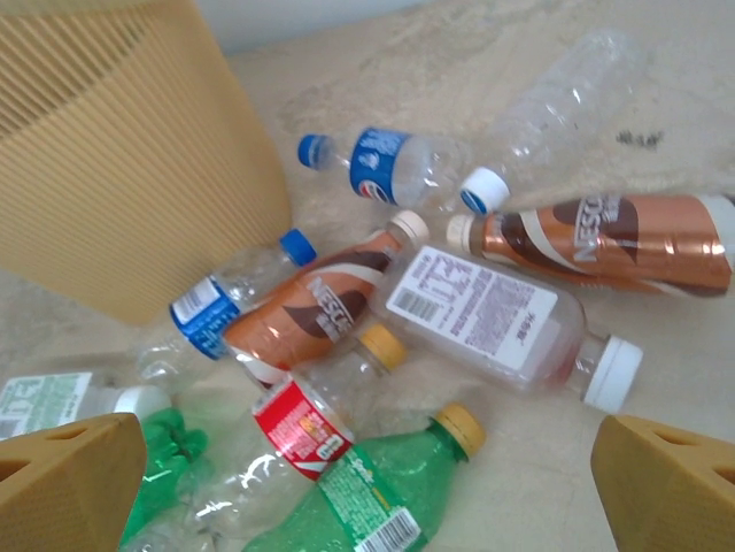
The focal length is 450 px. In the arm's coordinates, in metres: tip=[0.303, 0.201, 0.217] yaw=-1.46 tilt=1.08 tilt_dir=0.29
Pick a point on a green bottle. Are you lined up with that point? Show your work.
Green bottle: at (381, 499)
Going straight down, the gripper lands at: (485, 522)
Gap right in the image ≈ -0.045 m
Gap up in the image ≈ 0.007 m
Image right, in the arm's axes = (cos(yaw), sin(yaw)) = (cos(-1.46), sin(-1.46)) = (0.111, -0.994)
Image up, in the arm's axes = (-sin(yaw), cos(yaw)) = (0.994, 0.111)
Move = gap right * image right + gap up * image up = -0.045 * (0.111, -0.994) + 0.007 * (0.994, 0.111) = (0.002, 0.046) m
Goal = tip + move = (0.303, 0.201) + (0.002, 0.046) = (0.305, 0.247) m
Length of the move = sqrt(0.002^2 + 0.046^2) = 0.046 m
Lined up (within 0.02 m)? 0.046 >= 0.02, so no
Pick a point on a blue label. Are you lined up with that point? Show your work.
Blue label: at (379, 146)
Going straight down, the gripper lands at: (485, 522)
Gap right in the image ≈ -0.038 m
Gap up in the image ≈ 0.247 m
Image right, in the arm's axes = (cos(yaw), sin(yaw)) = (cos(-1.46), sin(-1.46)) = (0.111, -0.994)
Image up, in the arm's axes = (-sin(yaw), cos(yaw)) = (0.994, 0.111)
Move = gap right * image right + gap up * image up = -0.038 * (0.111, -0.994) + 0.247 * (0.994, 0.111) = (0.241, 0.065) m
Goal = tip + move = (0.303, 0.201) + (0.241, 0.065) = (0.544, 0.266) m
Length of the move = sqrt(0.241^2 + 0.065^2) = 0.250 m
Lined up (within 0.02 m)? 0.250 >= 0.02, so no
